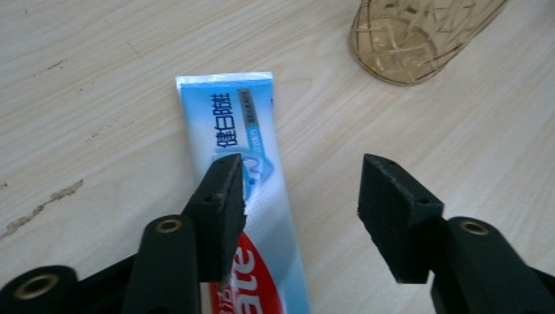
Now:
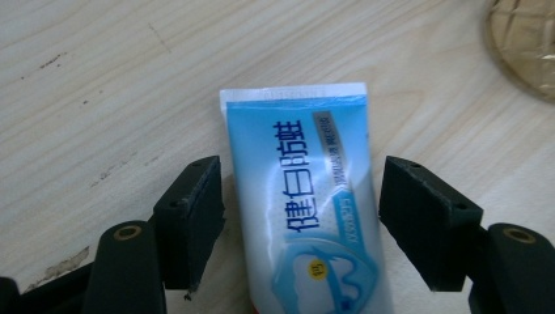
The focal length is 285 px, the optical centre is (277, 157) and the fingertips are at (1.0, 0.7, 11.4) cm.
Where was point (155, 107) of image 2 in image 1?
[131, 92]
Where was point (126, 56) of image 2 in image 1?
[111, 61]
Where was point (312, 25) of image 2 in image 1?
[239, 41]
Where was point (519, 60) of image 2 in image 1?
[369, 60]
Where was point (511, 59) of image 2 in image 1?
[364, 59]
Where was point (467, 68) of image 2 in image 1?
[340, 65]
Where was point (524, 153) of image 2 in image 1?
[376, 113]
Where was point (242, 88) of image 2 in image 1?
[192, 75]
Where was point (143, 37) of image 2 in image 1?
[123, 49]
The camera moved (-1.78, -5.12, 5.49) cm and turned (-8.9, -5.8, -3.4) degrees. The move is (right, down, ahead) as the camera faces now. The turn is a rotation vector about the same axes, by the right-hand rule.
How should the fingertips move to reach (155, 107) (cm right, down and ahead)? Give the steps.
In image 1: (131, 92)
Lens distortion: small
Corrected for the turn = (131, 92) rotated by (8.9, 5.8, 3.4) degrees = (165, 40)
Parallax in y = 40 − 107 = -67 px
Pixels from centre = 40 − 157 = -117 px
Depth = (focal length × move down − pixels from centre × move ahead) ÷ parallax = (285 × (-5.12) − (-117) × 5.49) ÷ (-67) = (-1459.2 − (-642.33)) ÷ (-67) = -816.87 ÷ (-67) = 12.2 cm
Right of the camera = (x − centre x) × depth ÷ focal length = (155 − 277) × 12.2 ÷ 285 = -5.2 cm
Down from the camera = (y − centre y) × depth ÷ focal length = (107 − 157) × 12.2 ÷ 285 = -2.1 cm
Offset = (right, down, depth) − fingertips = (-5.2, -2.1, 12.2) − (1.0, 0.7, 11.4) = (-6.2, -2.8, 0.8) cm
Would closing now pinch that exact spot? no
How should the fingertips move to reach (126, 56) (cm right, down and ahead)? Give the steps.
In image 1: (111, 61)
Lens distortion: small
Corrected for the turn = (111, 61) rotated by (8.9, 5.8, 3.4) degrees = (145, 6)
Parallax in y = 6 − 56 = -50 px
Pixels from centre = 6 − 157 = -151 px
Depth = (focal length × move down − pixels from centre × move ahead) ÷ parallax = (285 × (-5.12) − (-151) × 5.49) ÷ (-50) = (-1459.2 − (-828.99)) ÷ (-50) = -630.21 ÷ (-50) = 12.6 cm
Right of the camera = (x − centre x) × depth ÷ focal length = (126 − 277) × 12.6 ÷ 285 = -6.7 cm
Down from the camera = (y − centre y) × depth ÷ focal length = (56 − 157) × 12.6 ÷ 285 = -4.5 cm
Offset = (right, down, depth) − fingertips = (-6.7, -4.5, 12.6) − (1.0, 0.7, 11.4) = (-7.7, -5.2, 1.2) cm
Would closing now pinch that exact spot? no
